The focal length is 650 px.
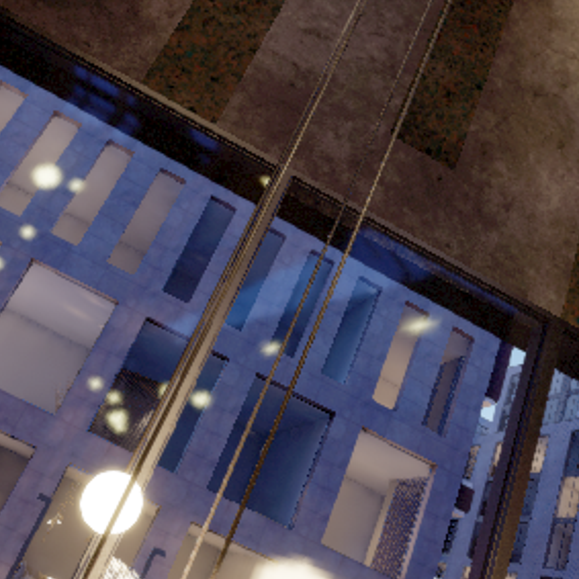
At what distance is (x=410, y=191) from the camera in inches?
166

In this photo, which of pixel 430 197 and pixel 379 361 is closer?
pixel 430 197

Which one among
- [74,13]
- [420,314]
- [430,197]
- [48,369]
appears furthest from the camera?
[48,369]

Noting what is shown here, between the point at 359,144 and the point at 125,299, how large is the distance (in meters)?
17.5

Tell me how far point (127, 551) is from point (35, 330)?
9.79m

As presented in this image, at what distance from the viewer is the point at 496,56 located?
191 inches

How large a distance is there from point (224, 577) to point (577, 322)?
2299 centimetres

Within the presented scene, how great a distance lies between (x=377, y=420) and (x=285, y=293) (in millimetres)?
5307

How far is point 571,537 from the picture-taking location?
3902 centimetres

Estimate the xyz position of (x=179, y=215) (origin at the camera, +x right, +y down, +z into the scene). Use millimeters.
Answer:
(-3820, -2523, 22181)

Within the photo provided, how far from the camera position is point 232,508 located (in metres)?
19.8

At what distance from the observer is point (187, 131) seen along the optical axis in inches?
155

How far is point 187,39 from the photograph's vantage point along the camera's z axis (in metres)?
4.01

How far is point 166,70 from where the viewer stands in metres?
3.90

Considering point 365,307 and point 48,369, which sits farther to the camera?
point 48,369

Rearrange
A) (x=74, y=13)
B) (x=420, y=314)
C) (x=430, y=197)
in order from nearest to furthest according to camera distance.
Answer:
(x=74, y=13)
(x=430, y=197)
(x=420, y=314)

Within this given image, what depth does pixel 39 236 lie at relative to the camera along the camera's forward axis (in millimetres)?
20374

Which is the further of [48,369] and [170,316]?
[48,369]

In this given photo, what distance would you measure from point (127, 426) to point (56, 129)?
485 inches

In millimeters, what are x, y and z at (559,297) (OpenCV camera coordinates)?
(1742, 52, 4348)

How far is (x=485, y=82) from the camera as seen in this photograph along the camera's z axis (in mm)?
4730

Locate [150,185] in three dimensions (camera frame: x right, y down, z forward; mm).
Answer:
(-4814, -3582, 22210)

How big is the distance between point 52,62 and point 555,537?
4534cm
